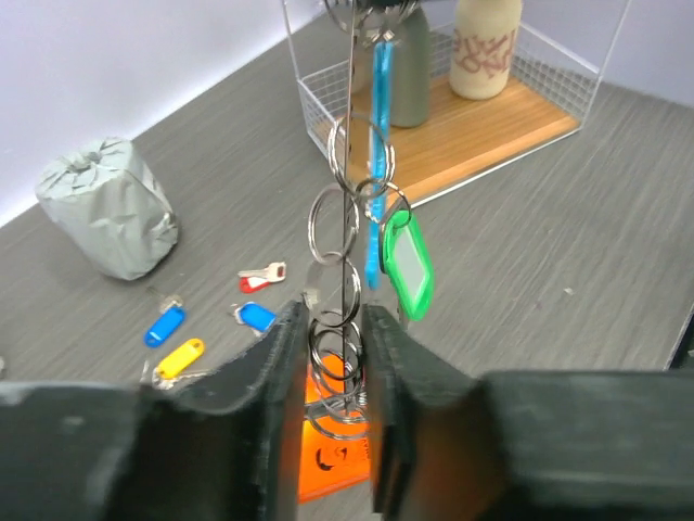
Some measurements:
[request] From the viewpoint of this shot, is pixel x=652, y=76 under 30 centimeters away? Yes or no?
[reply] no
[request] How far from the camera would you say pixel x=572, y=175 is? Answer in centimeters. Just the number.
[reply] 49.8
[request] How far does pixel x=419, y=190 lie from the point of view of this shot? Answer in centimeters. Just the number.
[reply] 49.2
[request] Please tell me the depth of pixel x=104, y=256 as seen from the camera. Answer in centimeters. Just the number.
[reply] 42.4
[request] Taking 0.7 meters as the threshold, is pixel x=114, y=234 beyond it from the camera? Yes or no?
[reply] no
